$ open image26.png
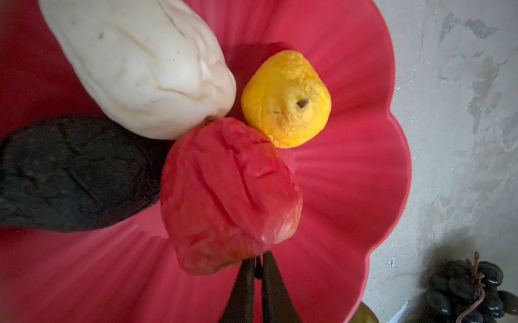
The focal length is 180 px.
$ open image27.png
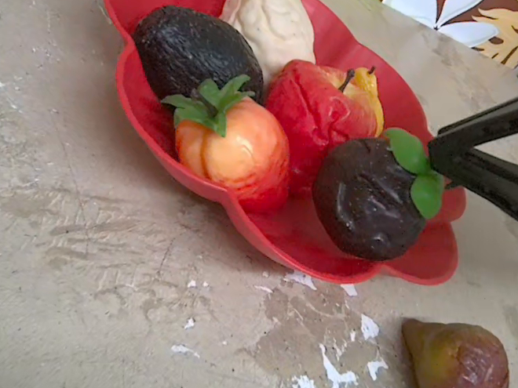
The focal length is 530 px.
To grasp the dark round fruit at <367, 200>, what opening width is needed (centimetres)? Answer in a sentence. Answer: It's about 4.8 cm across.
